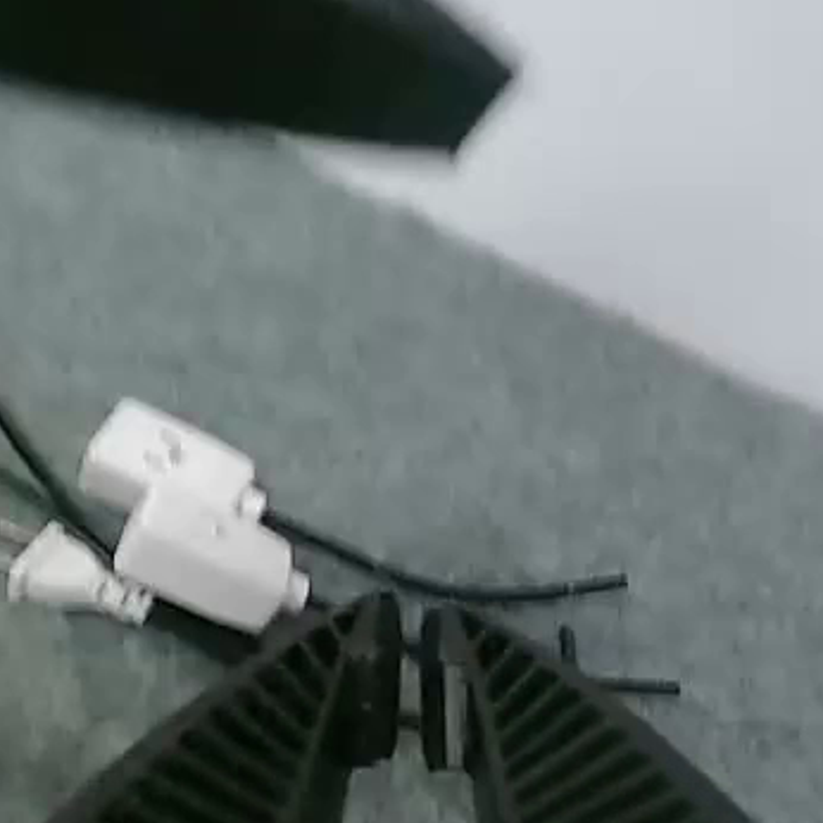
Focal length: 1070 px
Q: Relative to the two-prong plug at pixel <55, 572>, is the white plug at pixel <210, 560> on the left or the right in the image?
A: right
Q: Does the white plug at pixel <210, 560> span more than 0.02 metres in width? True or false?
A: true
